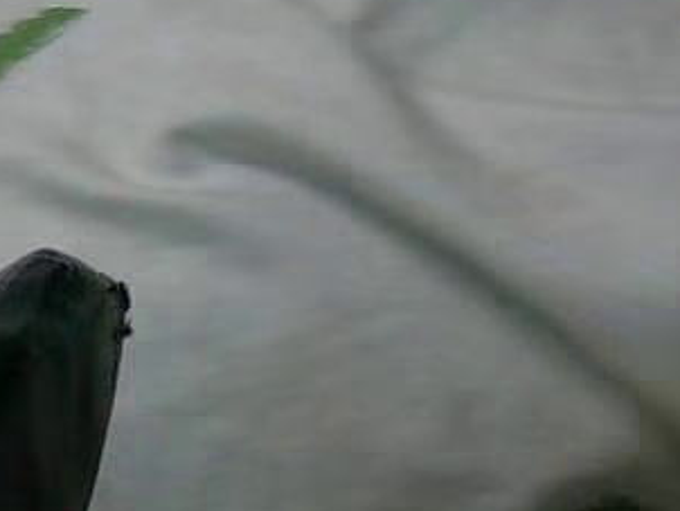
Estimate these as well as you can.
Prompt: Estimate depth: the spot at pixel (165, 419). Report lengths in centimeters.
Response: I'd estimate 18.2 centimeters.

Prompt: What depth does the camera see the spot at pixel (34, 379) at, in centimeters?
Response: It's 7.5 centimeters away.

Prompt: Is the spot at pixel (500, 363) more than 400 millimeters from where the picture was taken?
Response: no

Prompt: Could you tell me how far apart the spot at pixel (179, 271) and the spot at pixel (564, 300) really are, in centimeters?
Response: Estimated: 7.6 centimeters.

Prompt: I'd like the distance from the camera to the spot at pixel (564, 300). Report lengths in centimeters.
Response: The spot at pixel (564, 300) sits about 16.4 centimeters away.

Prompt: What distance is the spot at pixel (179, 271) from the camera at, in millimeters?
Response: 187 millimeters, roughly.

